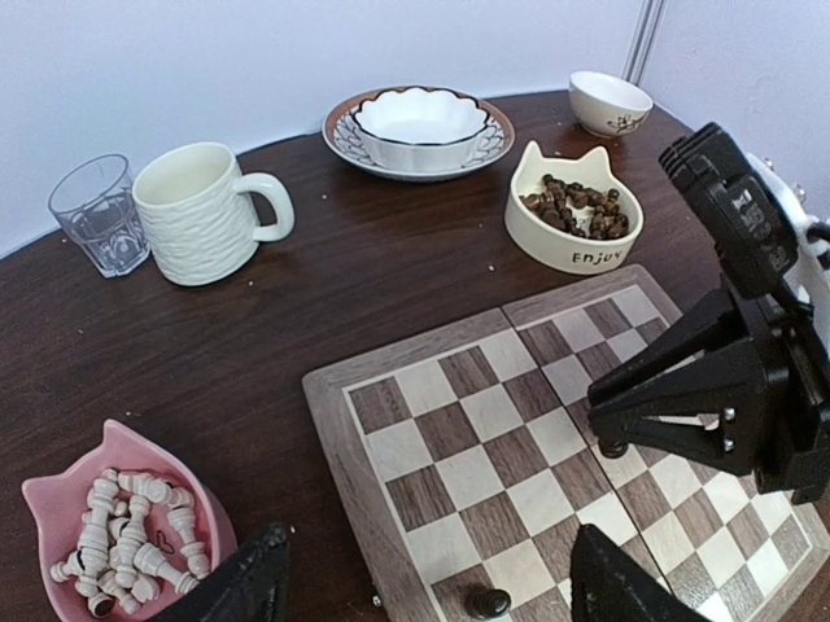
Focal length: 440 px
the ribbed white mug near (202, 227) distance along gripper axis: 0.235 m
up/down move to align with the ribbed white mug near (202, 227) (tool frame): up 0.031 m
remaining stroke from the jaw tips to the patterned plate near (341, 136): 0.392 m
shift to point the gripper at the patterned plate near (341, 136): left 0.092 m / up 0.091 m
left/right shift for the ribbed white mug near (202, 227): left 0.173 m
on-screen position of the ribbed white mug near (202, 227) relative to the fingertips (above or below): above
